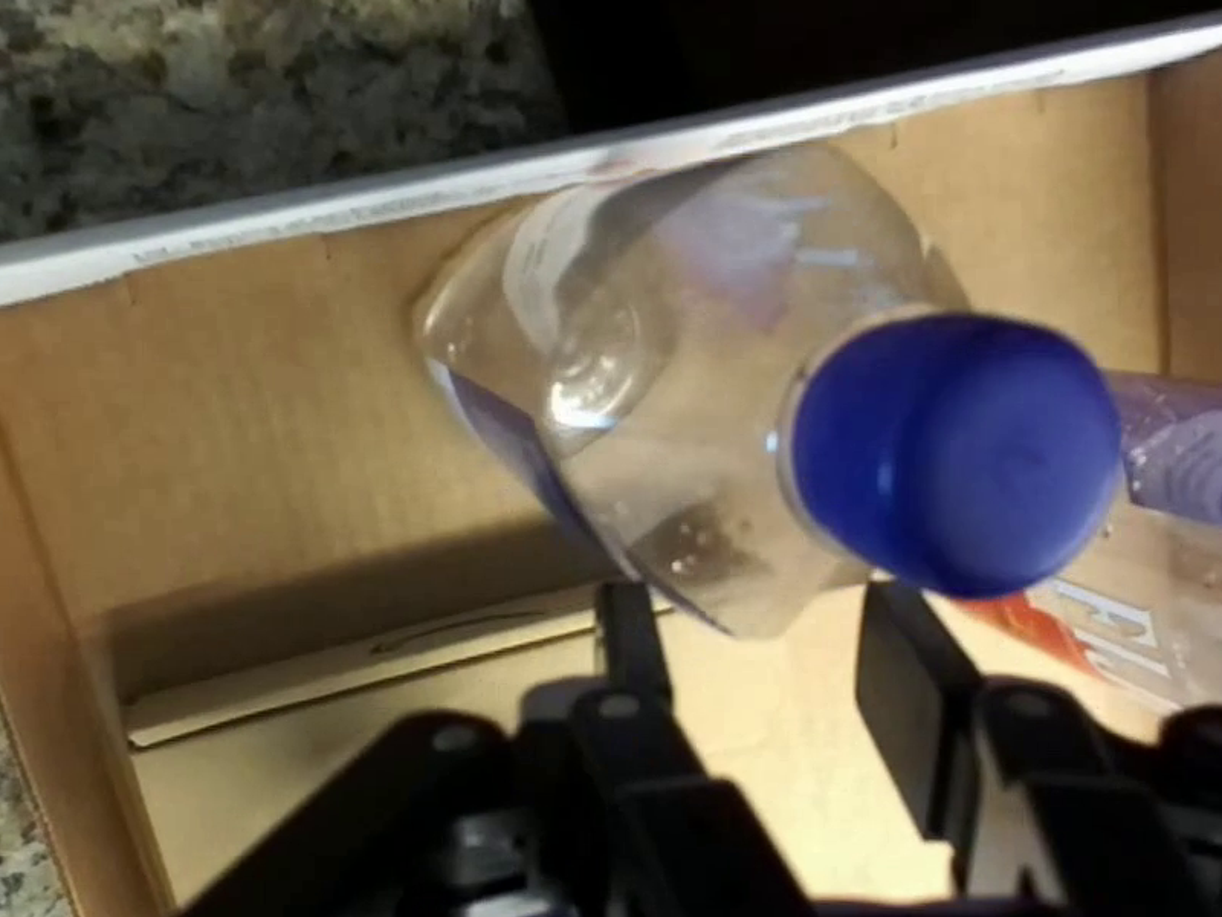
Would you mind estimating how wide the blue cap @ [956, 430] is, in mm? It's about 34mm across.
